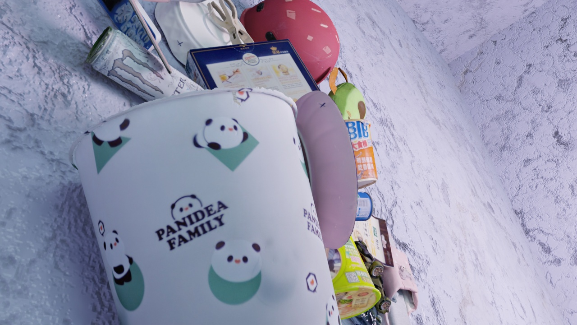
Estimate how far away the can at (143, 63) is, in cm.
55.3
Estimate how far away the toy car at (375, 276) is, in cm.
71.6
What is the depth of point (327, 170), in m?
0.481
